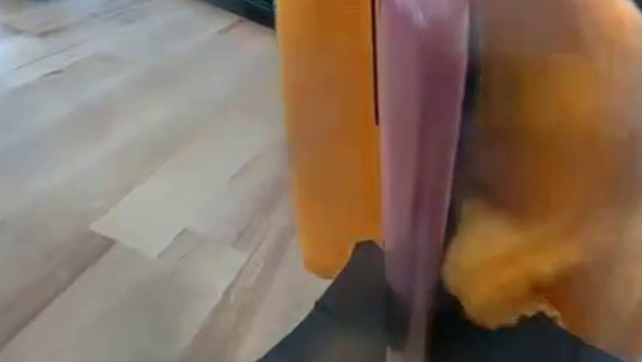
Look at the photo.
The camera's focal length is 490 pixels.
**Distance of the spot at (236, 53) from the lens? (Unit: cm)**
55.9cm

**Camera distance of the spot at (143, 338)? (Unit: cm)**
25.5cm

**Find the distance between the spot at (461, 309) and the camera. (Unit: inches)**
3.0in

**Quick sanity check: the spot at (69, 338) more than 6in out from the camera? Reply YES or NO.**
YES

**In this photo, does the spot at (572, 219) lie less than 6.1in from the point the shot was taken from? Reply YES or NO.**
YES

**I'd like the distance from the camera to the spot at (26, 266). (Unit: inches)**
10.7in

